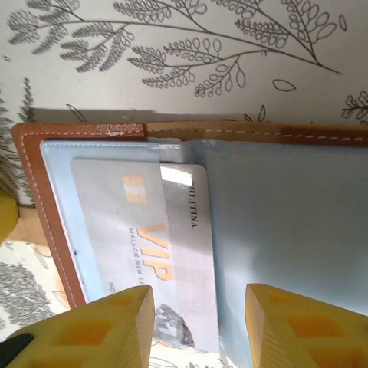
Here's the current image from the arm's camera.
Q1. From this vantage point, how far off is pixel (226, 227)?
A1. 10.5 cm

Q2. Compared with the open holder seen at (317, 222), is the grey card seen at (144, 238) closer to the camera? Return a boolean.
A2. false

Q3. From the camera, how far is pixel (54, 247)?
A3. 14.3 cm

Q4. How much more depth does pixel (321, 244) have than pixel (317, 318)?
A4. 2.7 cm

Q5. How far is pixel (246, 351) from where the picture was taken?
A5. 13.3 cm

